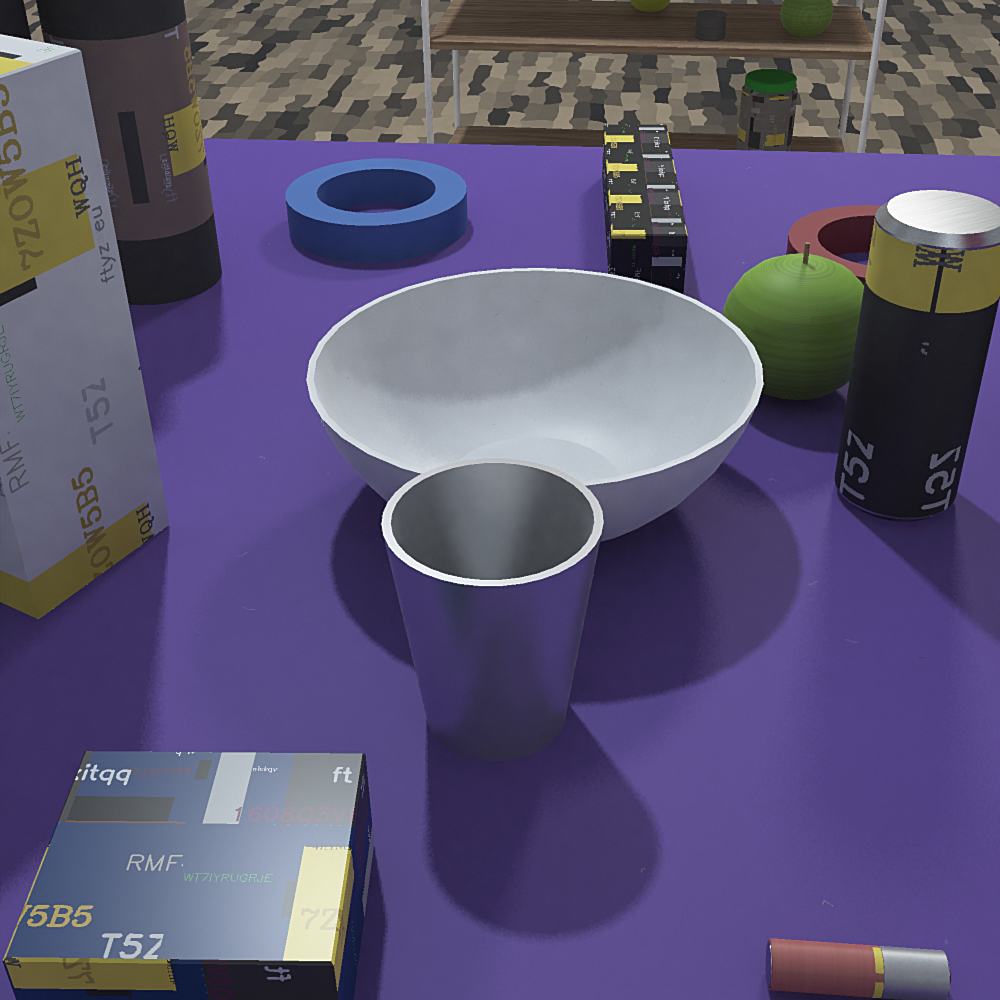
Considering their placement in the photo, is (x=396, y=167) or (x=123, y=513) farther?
(x=396, y=167)

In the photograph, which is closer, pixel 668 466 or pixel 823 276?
pixel 668 466

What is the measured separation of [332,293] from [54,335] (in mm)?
296

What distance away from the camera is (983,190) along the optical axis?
0.898m

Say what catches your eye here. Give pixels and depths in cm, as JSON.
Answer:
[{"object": "box", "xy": [201, 880], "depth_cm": 36.9}]

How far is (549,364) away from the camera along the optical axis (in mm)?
649

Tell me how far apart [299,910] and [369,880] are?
0.208 ft

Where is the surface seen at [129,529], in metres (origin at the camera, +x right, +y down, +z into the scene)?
(-0.157, 0.012, 0.562)

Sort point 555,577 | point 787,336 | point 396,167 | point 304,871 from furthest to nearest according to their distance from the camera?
point 396,167 → point 787,336 → point 555,577 → point 304,871

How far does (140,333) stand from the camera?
0.738m

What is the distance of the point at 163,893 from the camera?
0.365 metres

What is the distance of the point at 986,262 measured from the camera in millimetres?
509

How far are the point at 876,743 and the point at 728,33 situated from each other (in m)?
1.657

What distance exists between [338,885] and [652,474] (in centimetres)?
20.1

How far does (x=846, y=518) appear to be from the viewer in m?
0.583

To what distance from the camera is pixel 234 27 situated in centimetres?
434.8

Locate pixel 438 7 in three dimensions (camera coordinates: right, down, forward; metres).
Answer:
(-0.210, -1.681, 4.527)

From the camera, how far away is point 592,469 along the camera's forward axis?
0.610m
